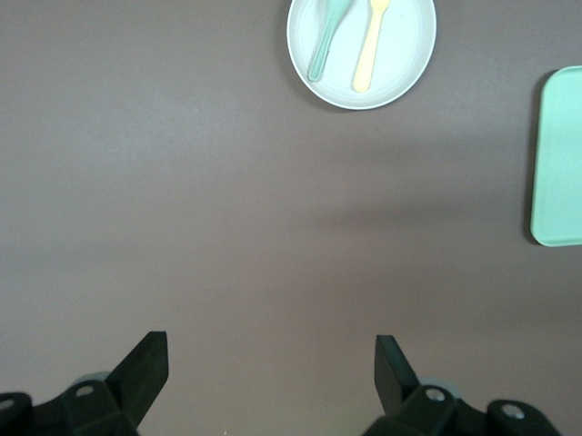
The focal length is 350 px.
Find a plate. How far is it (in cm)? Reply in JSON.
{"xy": [556, 204], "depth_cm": 54.8}
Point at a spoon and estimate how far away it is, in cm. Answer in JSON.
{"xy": [332, 20], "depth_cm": 47.4}
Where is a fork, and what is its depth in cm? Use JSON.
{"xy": [362, 79], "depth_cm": 49.7}
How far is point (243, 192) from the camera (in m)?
0.540
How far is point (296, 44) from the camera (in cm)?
48.5
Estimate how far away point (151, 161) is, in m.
0.527
